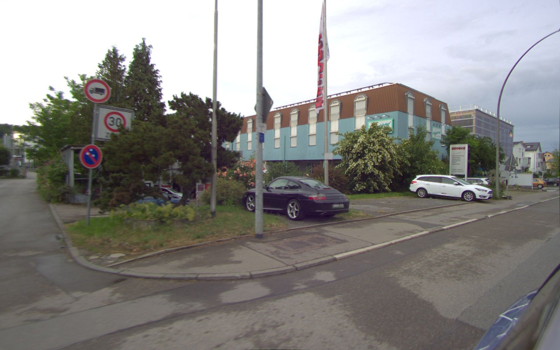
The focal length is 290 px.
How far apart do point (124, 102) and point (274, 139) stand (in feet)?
83.3

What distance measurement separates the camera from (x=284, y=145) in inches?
1717

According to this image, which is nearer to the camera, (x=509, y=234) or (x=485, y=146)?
(x=509, y=234)

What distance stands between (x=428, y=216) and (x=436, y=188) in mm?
9204

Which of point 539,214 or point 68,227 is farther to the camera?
point 539,214

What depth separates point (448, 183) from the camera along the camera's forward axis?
17.6 m

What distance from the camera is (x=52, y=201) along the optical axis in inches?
544

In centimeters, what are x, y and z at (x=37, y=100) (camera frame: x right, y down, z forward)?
(-1949, -555, 2360)

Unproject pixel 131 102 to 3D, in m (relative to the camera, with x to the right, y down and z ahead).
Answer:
(-11.36, -5.25, 22.81)

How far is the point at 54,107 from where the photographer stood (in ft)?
79.7

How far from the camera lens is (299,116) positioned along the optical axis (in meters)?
41.7

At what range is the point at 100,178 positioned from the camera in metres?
8.28

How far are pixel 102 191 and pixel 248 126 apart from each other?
43590mm

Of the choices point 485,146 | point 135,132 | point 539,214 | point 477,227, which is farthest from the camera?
point 485,146

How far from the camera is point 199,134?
7.30 m

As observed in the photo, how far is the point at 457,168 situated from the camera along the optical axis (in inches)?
789

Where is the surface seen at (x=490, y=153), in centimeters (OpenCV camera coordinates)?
(2508, -209, 3390)

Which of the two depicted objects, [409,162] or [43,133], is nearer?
[409,162]

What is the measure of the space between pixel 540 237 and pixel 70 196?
61.1 feet

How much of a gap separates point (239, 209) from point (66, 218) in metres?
5.28

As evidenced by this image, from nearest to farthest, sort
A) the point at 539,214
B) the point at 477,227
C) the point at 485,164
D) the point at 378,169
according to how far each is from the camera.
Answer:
the point at 477,227 → the point at 539,214 → the point at 378,169 → the point at 485,164

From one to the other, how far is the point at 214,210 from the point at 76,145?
10215mm

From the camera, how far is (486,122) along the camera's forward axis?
4932 cm
